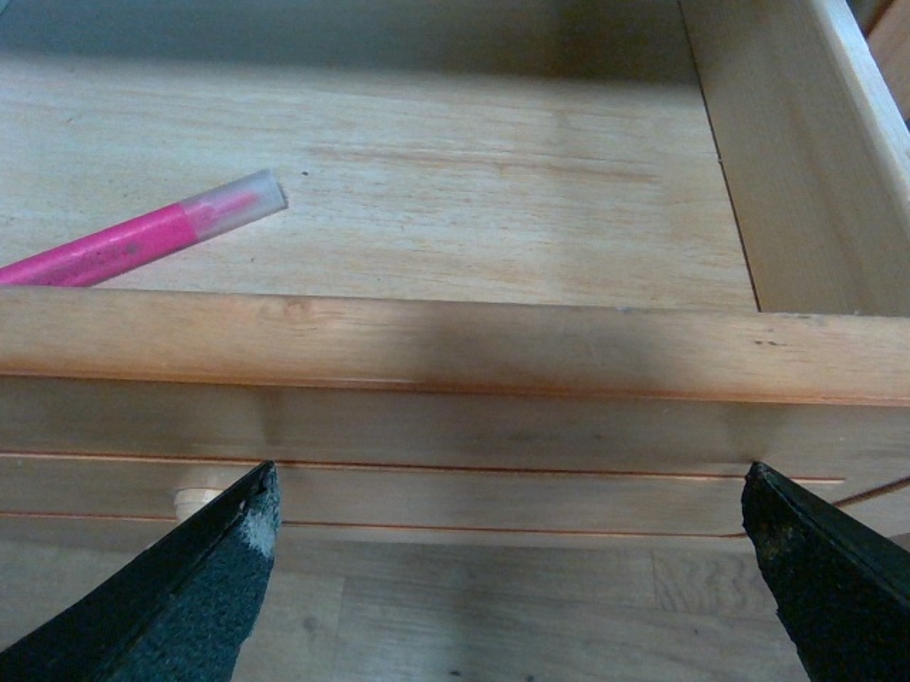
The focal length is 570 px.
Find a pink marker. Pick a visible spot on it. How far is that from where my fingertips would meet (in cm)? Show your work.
Where the fingertips would meet: pixel (500, 475), depth ≈ 10.0 cm
Pink marker: pixel (135, 246), depth ≈ 20.3 cm
Forward = object depth − fingertip depth = 20.3 − 10.0 = 10.3 cm
Right of the fingertips ≈ -12.3 cm
Down from the fingertips ≈ -5.9 cm
Straight-line distance = √(forward² + right² + down²) = √(10.3² + (-12.3)² + (-5.9)²) = 17.1 cm
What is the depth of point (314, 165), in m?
0.230
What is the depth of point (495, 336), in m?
0.077
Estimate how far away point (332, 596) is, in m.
0.425
